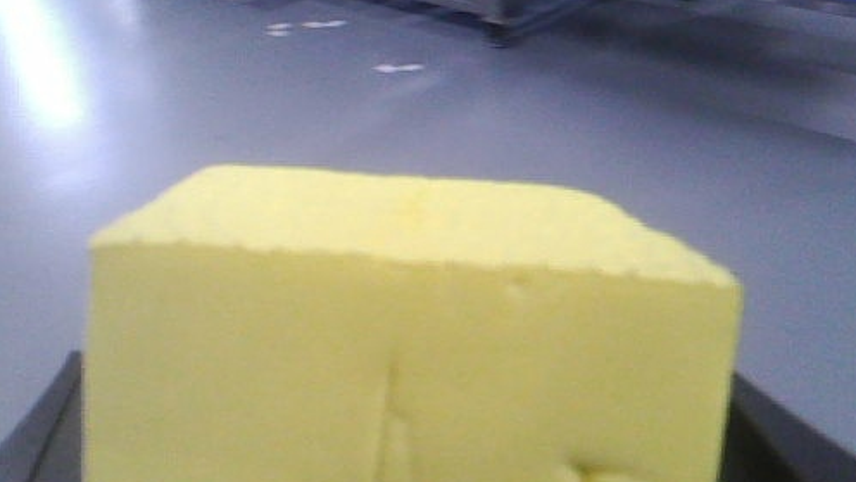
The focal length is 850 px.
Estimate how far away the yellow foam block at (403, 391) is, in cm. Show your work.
Physical span ≈ 6.0 cm
Edge pixels: (83, 391), (729, 391)
Span in pixels = 729 - 83 = 646 px
Distance from the camera = focal length · physical span / span in pixels = 850 · 6.0 / 646 = 7.9 cm
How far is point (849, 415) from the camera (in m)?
1.451
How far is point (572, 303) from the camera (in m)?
0.078
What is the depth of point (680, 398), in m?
0.080
